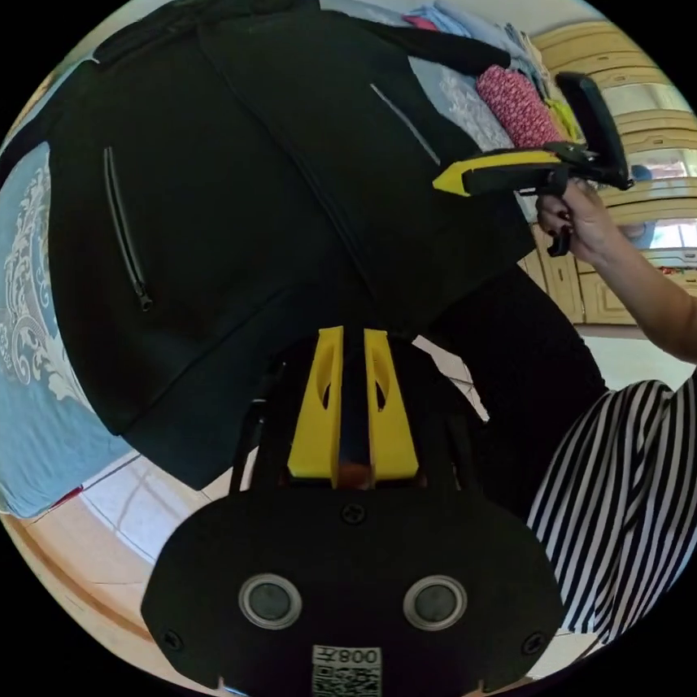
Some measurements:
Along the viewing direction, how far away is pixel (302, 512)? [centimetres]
It's 4.9 centimetres away.
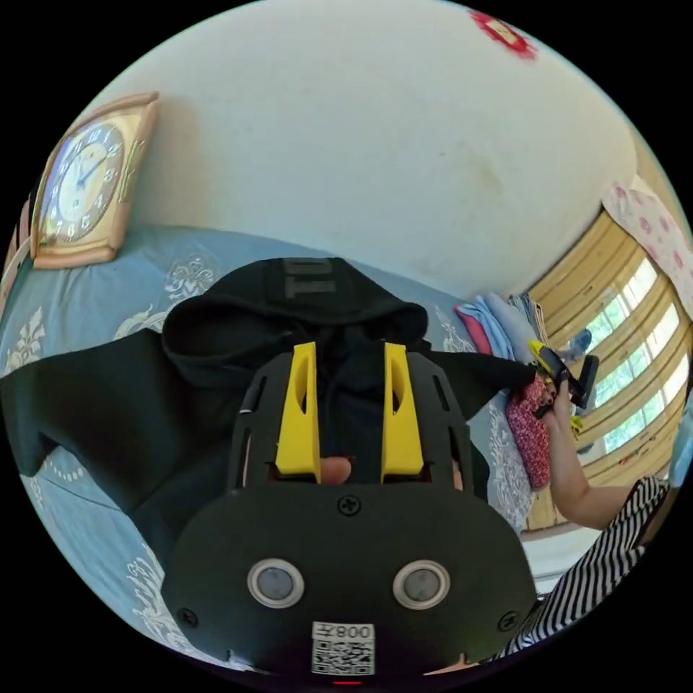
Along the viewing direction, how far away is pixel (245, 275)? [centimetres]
It's 32.1 centimetres away.
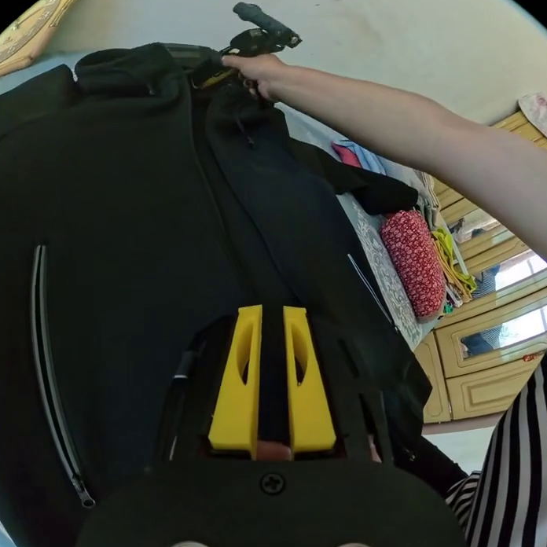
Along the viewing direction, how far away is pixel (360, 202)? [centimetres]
It's 86.9 centimetres away.
